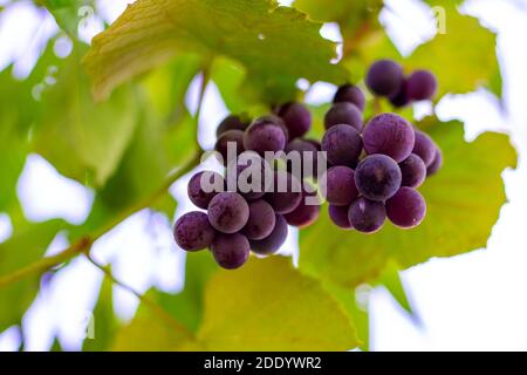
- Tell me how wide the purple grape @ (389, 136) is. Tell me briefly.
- That'd be about 1.6 cm.
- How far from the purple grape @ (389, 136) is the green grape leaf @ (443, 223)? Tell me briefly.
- It's about 10.5 cm.
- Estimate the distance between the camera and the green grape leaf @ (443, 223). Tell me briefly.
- About 46.5 cm.
